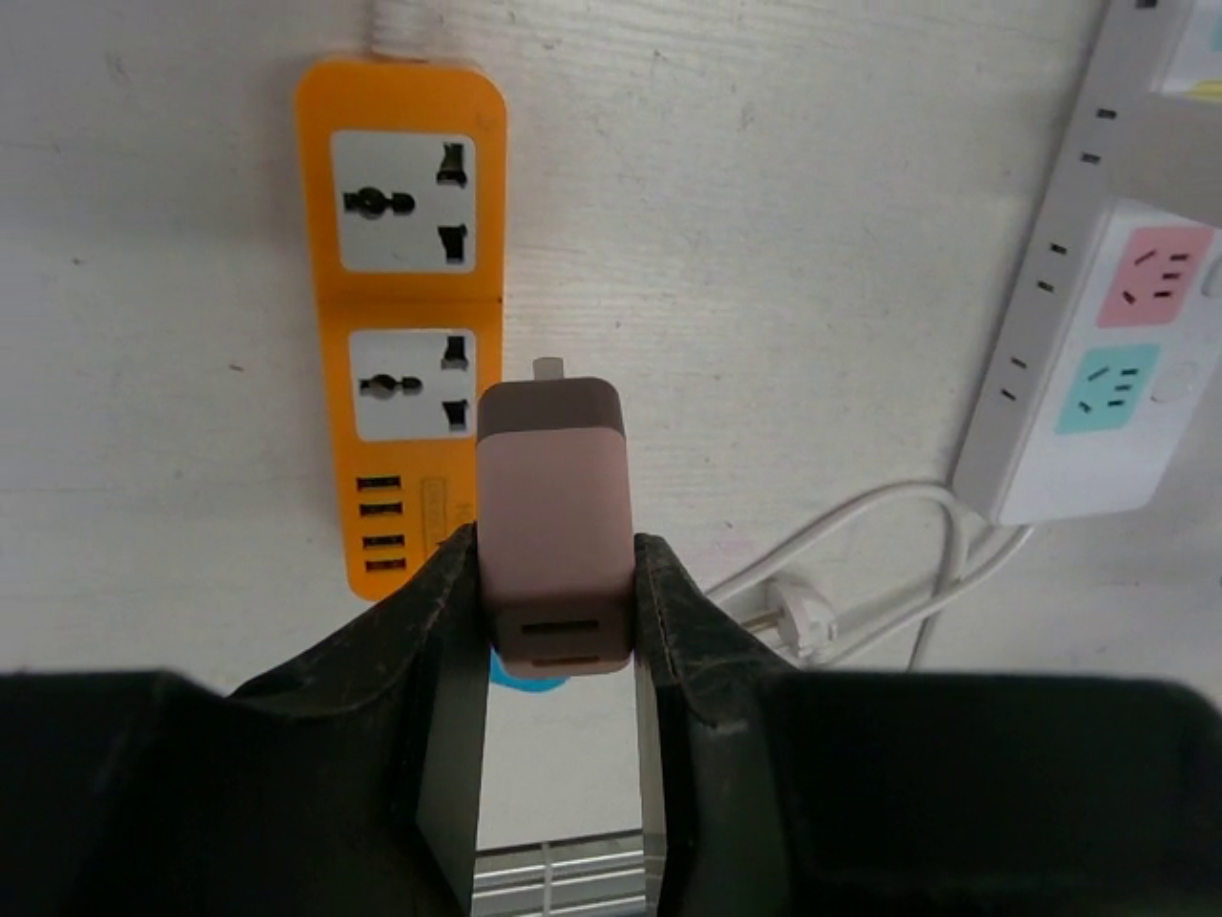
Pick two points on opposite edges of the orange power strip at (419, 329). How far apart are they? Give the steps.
Physical size ≈ 4.8 cm
Edge pixels: (319, 329), (501, 329)
Apparent size = 501 − 319 = 182 px
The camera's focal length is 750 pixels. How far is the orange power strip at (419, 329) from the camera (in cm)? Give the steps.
Distance from the camera = focal length × physical size / apparent size = 750 × 4.8 / 182 = 19.8 cm
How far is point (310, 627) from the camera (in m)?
0.284
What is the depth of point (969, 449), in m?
0.303
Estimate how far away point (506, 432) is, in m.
0.131
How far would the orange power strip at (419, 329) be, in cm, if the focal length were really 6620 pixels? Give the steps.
Distance from the camera = focal length × physical size / apparent size = 6620 × 4.8 / 182 = 174.6 cm
